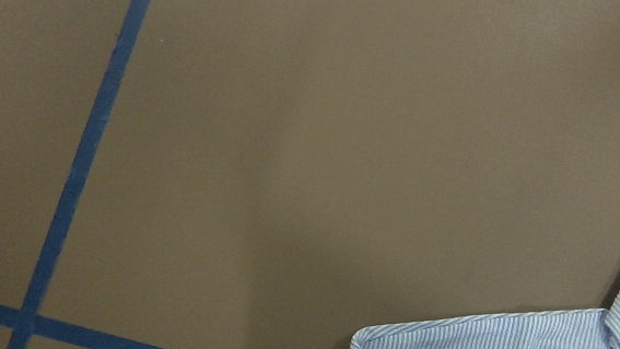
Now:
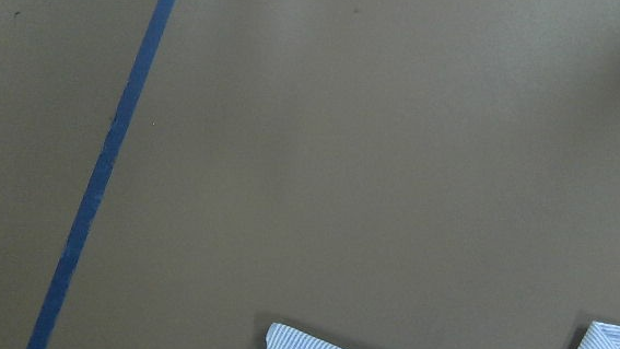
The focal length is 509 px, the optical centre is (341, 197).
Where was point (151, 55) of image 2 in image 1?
out of view
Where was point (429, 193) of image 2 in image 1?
[460, 118]
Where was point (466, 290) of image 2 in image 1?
[499, 223]
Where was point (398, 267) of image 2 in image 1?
[425, 197]
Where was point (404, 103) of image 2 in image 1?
[434, 19]
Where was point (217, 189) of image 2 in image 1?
[230, 111]
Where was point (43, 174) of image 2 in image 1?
[47, 93]
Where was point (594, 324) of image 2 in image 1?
out of view
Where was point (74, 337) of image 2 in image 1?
[82, 263]
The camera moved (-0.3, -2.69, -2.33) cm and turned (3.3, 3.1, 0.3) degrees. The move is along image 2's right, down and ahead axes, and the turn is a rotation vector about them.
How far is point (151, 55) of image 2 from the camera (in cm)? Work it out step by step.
In image 1: out of view, so can't triangulate
Depth by eye ≈ 31.9 cm
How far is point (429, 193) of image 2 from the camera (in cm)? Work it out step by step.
In image 1: (460, 118)
Lens distortion: small
Without the rotation = (460, 118) rotated by (-3.3, -3.1, -0.3) degrees = (430, 148)
Disparity in y = 148 - 193 = -45 px
Pixels from centre = 148 - 197 = -49 px
Depth = (focal length × move down - pixels from centre × move ahead) / disparity = (509 × (-2.69) - (-49) × (-2.33)) / (-45) = (-1369.21 - 114.17) / (-45) = -1483.38 / (-45) = 33.0 cm
